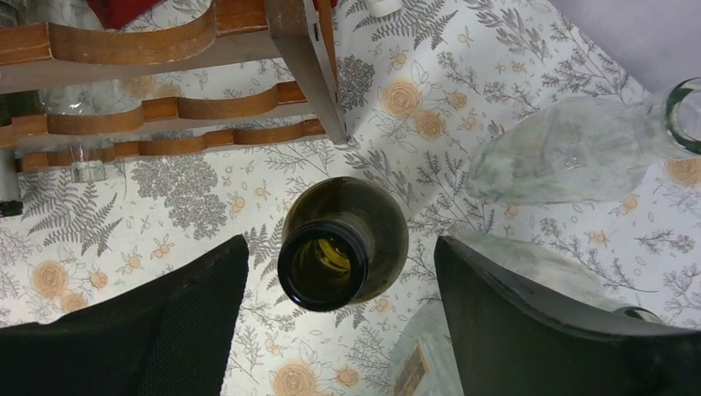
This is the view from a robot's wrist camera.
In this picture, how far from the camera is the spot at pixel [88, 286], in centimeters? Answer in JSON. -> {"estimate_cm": 42.3}
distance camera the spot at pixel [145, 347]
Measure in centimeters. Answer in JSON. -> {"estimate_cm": 7.3}
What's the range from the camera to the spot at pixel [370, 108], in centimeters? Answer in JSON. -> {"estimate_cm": 41.3}
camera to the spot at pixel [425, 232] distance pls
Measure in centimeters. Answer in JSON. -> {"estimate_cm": 40.6}
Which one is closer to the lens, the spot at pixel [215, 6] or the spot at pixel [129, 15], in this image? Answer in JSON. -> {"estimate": "spot at pixel [215, 6]"}
